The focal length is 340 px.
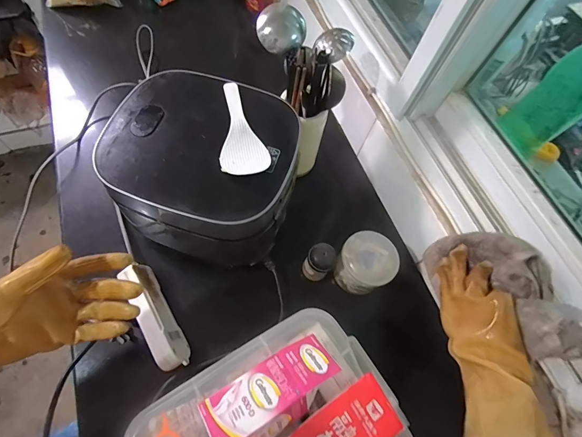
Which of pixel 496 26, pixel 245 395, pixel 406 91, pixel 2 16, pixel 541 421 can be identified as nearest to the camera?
pixel 245 395

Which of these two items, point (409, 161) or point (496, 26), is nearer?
point (496, 26)

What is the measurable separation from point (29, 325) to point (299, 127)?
401mm

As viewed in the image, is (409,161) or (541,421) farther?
(409,161)

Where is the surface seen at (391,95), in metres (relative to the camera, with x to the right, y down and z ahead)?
(0.171, -0.213, 0.591)

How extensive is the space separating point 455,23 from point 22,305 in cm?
58.4

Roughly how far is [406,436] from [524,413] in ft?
0.38

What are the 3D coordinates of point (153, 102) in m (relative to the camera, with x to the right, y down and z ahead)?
(-0.210, -0.176, 0.490)

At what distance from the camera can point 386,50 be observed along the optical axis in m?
0.61

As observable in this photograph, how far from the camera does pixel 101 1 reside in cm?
87.0

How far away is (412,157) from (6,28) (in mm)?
1629

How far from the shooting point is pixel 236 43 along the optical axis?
1.21 metres

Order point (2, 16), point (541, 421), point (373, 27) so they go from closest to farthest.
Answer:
point (541, 421) → point (373, 27) → point (2, 16)

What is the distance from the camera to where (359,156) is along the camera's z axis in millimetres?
743

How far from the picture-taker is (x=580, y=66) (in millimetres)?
465

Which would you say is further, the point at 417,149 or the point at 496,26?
the point at 417,149

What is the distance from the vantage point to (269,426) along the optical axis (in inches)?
12.51

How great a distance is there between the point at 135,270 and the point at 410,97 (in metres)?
0.52

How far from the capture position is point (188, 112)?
1.576 feet

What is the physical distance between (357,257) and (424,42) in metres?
0.33

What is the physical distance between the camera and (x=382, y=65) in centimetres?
59.8

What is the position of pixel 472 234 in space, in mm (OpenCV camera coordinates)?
(258, 22, 510)

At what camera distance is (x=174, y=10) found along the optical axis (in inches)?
38.60
